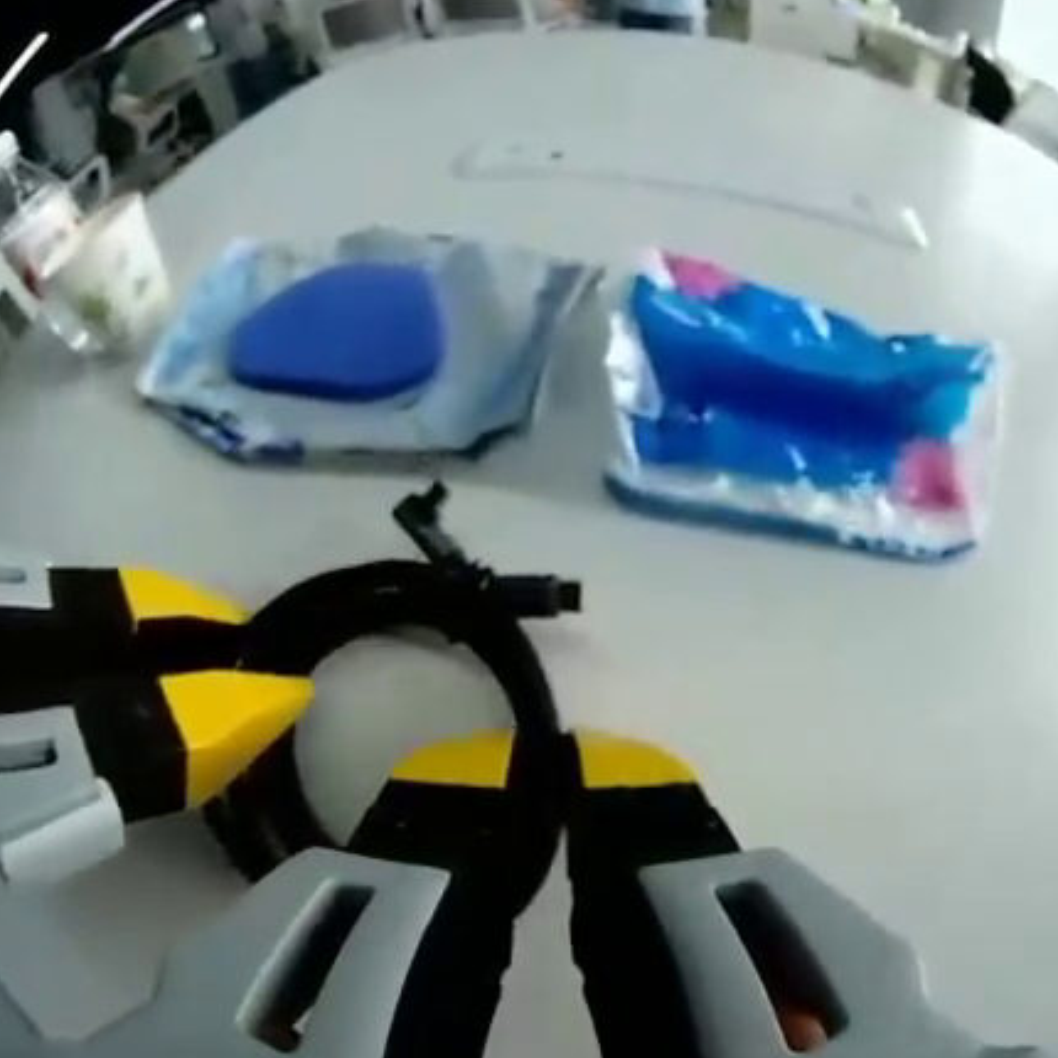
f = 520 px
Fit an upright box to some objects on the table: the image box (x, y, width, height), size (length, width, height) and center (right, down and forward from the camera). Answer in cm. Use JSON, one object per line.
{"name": "blue wet wipes pack", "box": [608, 251, 388, 310], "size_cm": [17.0, 10.1, 4.2], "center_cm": [11.1, -4.6, 14.3]}

